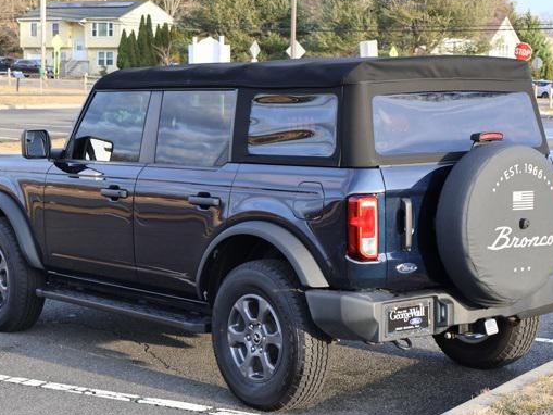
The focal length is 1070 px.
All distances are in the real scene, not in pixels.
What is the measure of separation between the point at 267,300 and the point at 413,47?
64.0 m

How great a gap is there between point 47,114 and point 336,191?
36.5 metres

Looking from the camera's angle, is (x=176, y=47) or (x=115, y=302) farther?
(x=176, y=47)

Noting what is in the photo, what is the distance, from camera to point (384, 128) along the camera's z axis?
5710mm

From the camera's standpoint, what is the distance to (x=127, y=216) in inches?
267

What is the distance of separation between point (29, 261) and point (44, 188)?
53 centimetres

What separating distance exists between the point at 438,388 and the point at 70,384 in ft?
7.31

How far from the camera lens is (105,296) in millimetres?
7204

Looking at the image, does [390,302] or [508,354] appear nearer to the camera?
[390,302]

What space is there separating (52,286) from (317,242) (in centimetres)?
269

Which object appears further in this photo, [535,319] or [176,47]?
[176,47]

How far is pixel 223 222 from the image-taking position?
6.12 m

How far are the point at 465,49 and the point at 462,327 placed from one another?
62.4 meters

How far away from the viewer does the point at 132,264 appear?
6.80 meters

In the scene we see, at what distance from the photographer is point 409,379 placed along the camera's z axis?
6610 millimetres

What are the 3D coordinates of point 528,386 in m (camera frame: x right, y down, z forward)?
(1.35, 0.96, 5.75)

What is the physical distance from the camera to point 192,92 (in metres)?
6.61

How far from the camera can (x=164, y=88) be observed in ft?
22.3

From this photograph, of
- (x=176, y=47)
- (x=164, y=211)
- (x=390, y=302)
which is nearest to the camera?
(x=390, y=302)

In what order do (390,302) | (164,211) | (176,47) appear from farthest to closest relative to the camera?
(176,47)
(164,211)
(390,302)

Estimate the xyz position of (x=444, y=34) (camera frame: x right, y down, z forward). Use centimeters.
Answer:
(1051, -1081, 6696)

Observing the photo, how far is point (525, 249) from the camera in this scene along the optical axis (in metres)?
5.70

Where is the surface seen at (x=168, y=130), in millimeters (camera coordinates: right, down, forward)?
(-675, -481, 6719)
